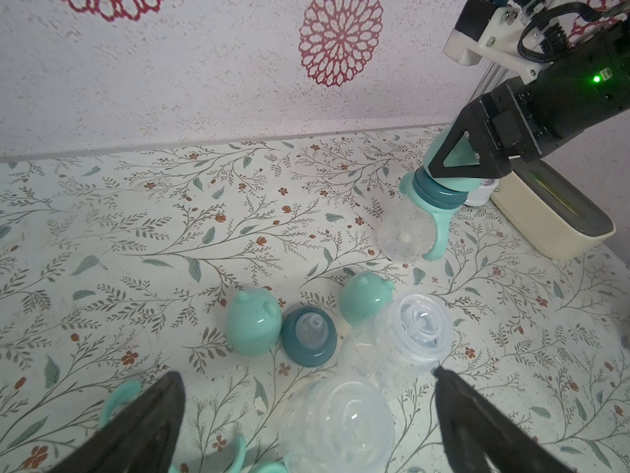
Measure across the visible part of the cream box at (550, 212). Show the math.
Actual span ≈ 13.8 cm
Endpoints: (526, 240), (574, 186)
Span in the image = √((574 − 526)² + (240 − 186)²) = 72 px
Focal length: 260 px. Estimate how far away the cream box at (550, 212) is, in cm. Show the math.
Depth = focal length × actual span ÷ span in the image = 260 × 13.8 ÷ 72 = 49.8 cm
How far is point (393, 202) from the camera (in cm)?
48.8
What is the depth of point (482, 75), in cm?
67.9
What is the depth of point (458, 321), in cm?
37.1
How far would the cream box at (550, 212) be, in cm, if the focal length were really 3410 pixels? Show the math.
Depth = focal length × actual span ÷ span in the image = 3410 × 13.8 ÷ 72 = 653.6 cm
